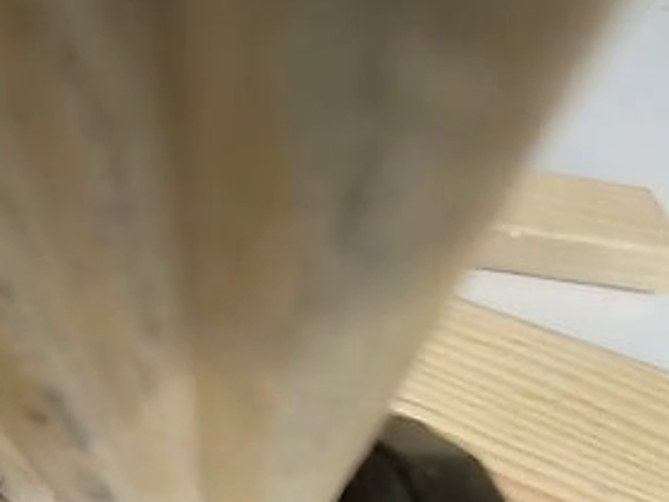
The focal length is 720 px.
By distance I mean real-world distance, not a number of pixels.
point (x=63, y=65) to point (x=490, y=53) dist:
0.035 m
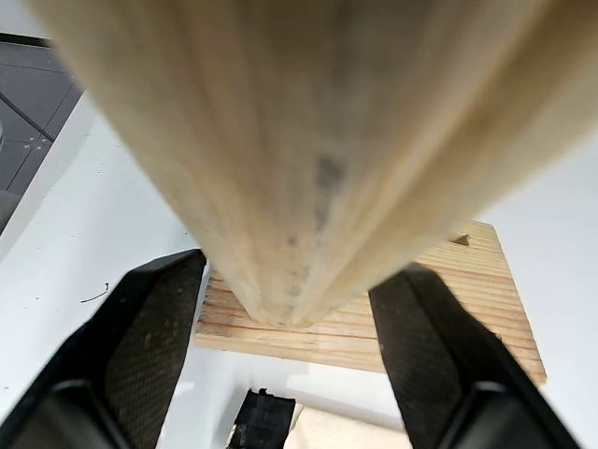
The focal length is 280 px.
point (x=177, y=260) to point (x=151, y=248) dist:
0.146 m
